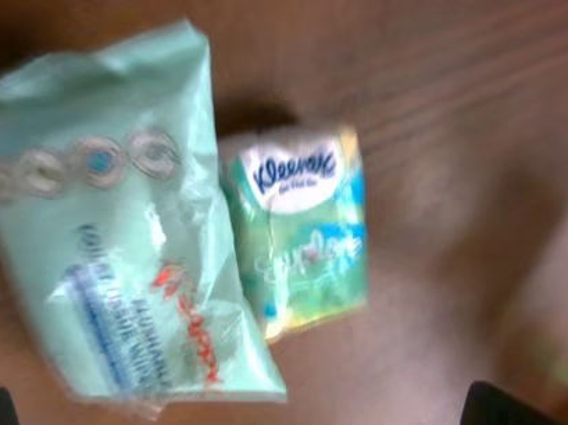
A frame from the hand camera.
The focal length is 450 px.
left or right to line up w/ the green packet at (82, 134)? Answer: left
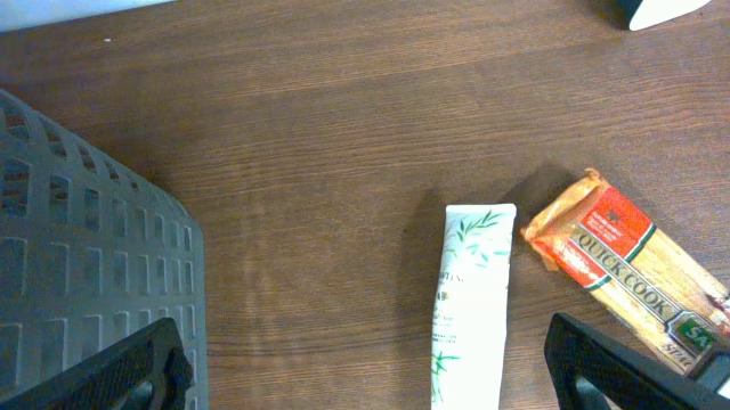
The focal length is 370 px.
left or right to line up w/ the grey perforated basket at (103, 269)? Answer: left
